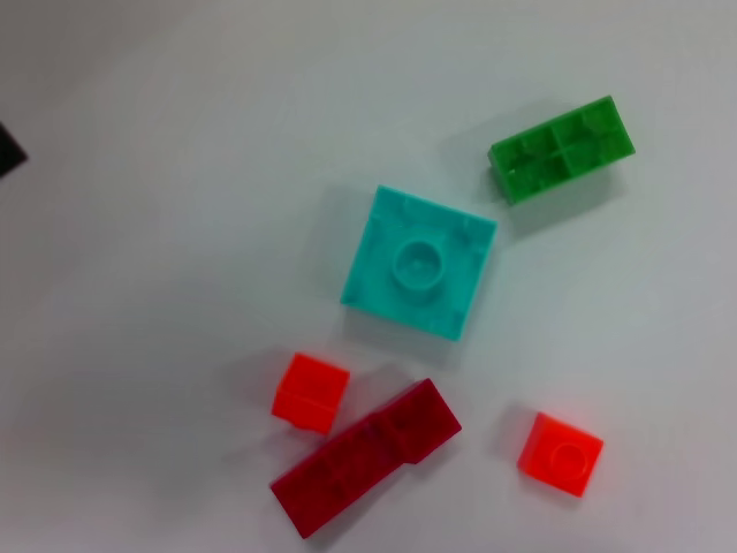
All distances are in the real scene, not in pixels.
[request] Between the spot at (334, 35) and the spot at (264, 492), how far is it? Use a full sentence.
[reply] Measured in 3D, the distance from the spot at (264, 492) to the spot at (334, 35) is 123 mm.
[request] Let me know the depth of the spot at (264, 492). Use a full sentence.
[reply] The spot at (264, 492) appears at a camera distance of 186 mm.
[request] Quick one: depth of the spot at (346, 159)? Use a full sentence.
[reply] The spot at (346, 159) sits 188 mm from the camera.
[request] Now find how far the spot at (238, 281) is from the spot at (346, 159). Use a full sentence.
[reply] The distance from the spot at (346, 159) to the spot at (238, 281) is 43 mm.
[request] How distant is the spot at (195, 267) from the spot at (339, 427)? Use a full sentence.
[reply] The Euclidean distance from the spot at (339, 427) to the spot at (195, 267) measures 57 mm.
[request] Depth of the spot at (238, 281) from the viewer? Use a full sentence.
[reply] The spot at (238, 281) appears at a camera distance of 188 mm.
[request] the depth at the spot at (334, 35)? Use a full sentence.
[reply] From the lens, the spot at (334, 35) is about 188 mm away.
